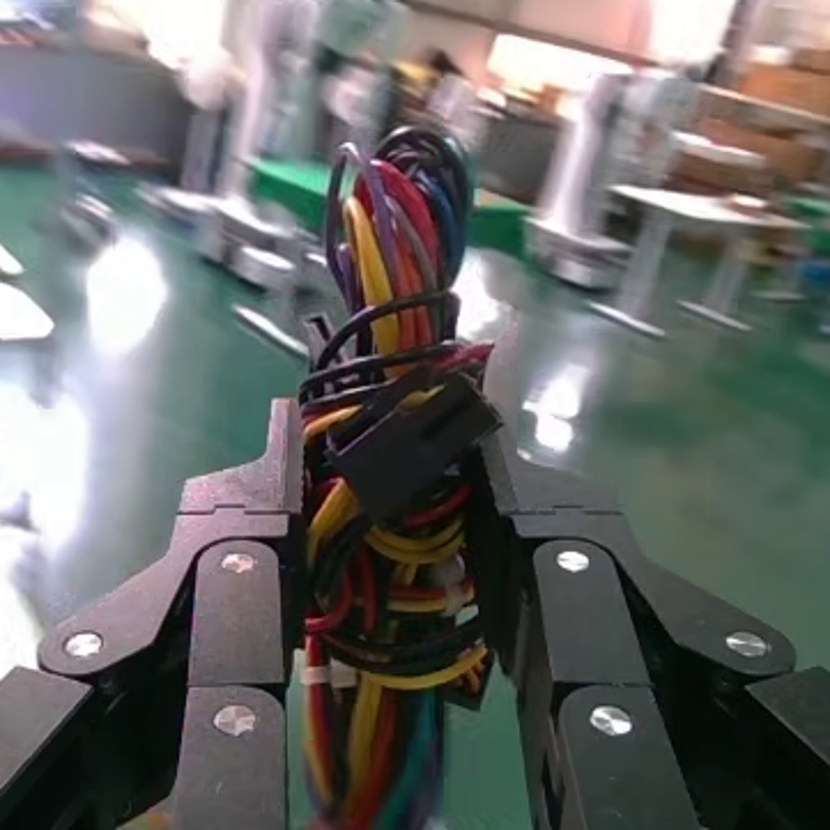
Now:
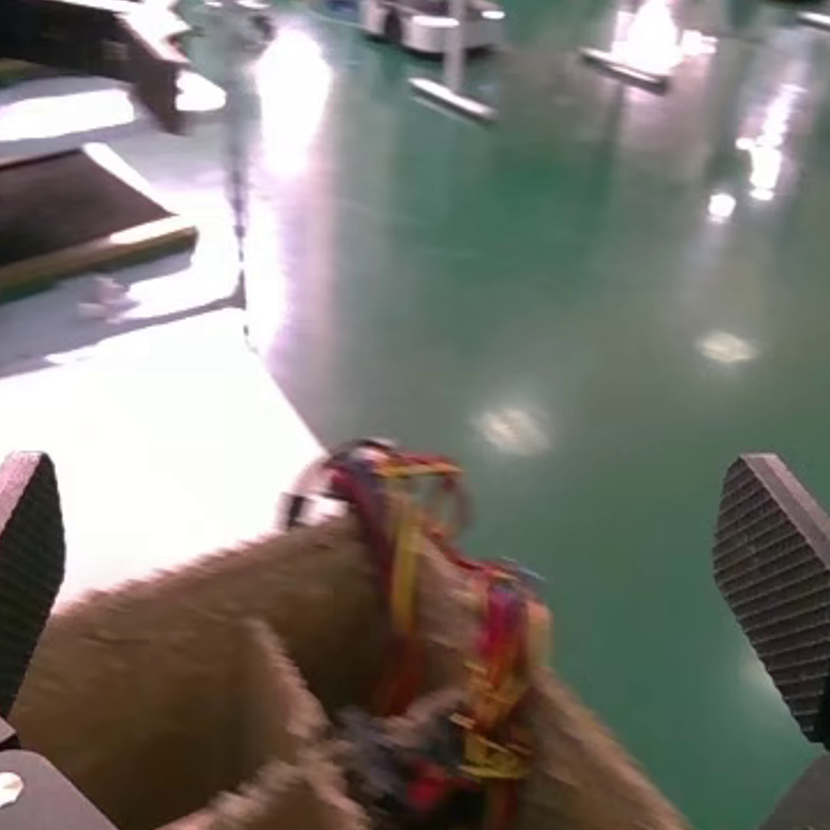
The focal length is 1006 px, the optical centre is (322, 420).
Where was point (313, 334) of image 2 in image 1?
[105, 551]
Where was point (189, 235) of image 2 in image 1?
out of view
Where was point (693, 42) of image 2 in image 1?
[497, 311]
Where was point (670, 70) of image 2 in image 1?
[473, 333]
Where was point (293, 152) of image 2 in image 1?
[112, 361]
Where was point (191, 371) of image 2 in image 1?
out of view
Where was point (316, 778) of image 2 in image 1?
out of view
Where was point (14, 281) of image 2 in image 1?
out of view
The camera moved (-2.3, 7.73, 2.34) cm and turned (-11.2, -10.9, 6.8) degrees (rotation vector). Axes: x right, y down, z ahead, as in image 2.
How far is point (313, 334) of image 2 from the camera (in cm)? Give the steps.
Same point in image 1: (105, 551)
Lens distortion: small
Without the rotation = (105, 551) rotated by (11.2, 10.9, -6.8) degrees = (306, 366)
Parallax in y = 366 - 334 = 32 px
Pixels from centre = 366 - 420 = -54 px
Depth = (focal length * move down - pixels from centre * move ahead) / parallax = (1006 * 7.73 - (-54) * 2.34) / 32 = (7776.38 - (-126.36)) / 32 = 7902.74 / 32 = 247.0 cm
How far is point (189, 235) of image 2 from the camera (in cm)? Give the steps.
Same point in image 1: out of view, so can't triangulate
Depth ≈ 193.3 cm
